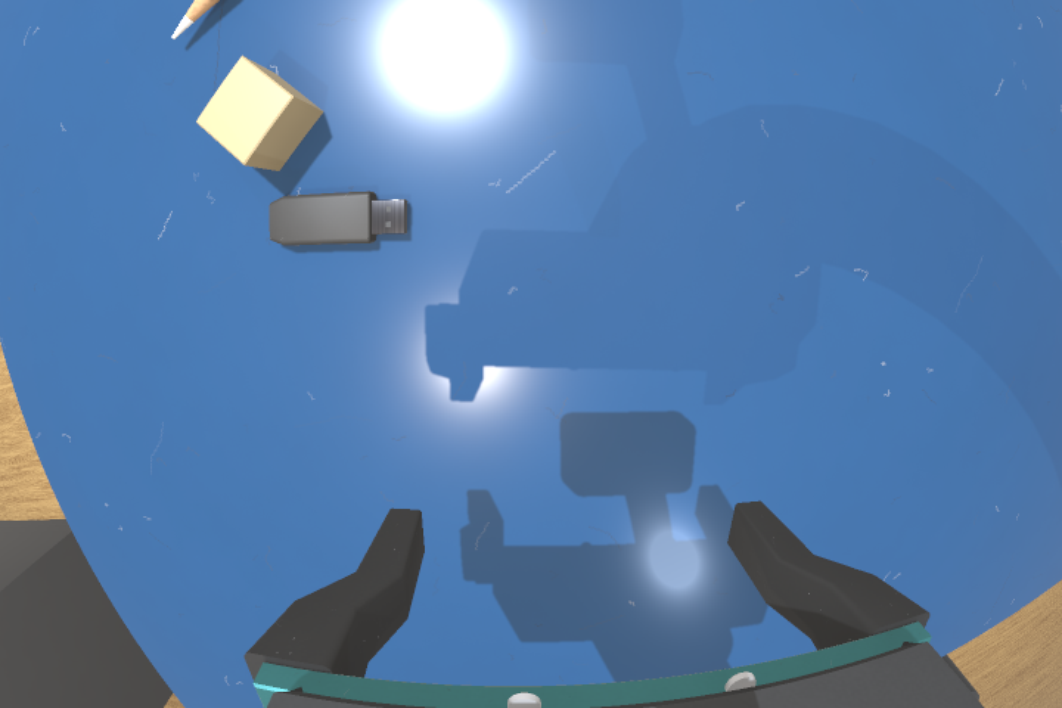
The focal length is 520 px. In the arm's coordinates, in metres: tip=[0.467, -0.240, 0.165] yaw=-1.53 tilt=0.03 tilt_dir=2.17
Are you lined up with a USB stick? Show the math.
USB stick: at (335, 219)
Spot straight below the gripper: (564, 430)
Offset right in the picture ≈ -0.083 m
Offset up in the picture ≈ 0.078 m
Picture right, in the arm's axes = (cos(yaw), sin(yaw)) = (cos(-1.53), sin(-1.53)) = (0.041, -0.999)
Picture up, in the arm's axes = (-sin(yaw), cos(yaw)) = (0.999, 0.041)
Move = offset right × picture right + offset up × picture up = -0.083 × (0.041, -0.999) + 0.078 × (0.999, 0.041) = (0.075, 0.086) m
New position = tip + move = (0.467, -0.240) + (0.075, 0.086) = (0.542, -0.154) m
Distance to move = √(0.075² + 0.086²) = 0.114 m
Lined up (within 0.02 m)? 0.114 ≥ 0.02, so no
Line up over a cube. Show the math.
Cube: at (258, 115)
Spot straight below the gripper: (564, 430)
Offset right in the picture ≈ -0.103 m
Offset up in the picture ≈ 0.114 m
Picture right, in the arm's axes = (cos(yaw), sin(yaw)) = (cos(-1.53), sin(-1.53)) = (0.041, -0.999)
Picture up, in the arm's axes = (-sin(yaw), cos(yaw)) = (0.999, 0.041)
Move = offset right × picture right + offset up × picture up = -0.103 × (0.041, -0.999) + 0.114 × (0.999, 0.041) = (0.110, 0.108) m
New position = tip + move = (0.467, -0.240) + (0.110, 0.108) = (0.577, -0.132) m
Distance to move = √(0.110² + 0.108²) = 0.154 m
Lined up before the move (within 0.02 m)? 0.154 ≥ 0.02, so no
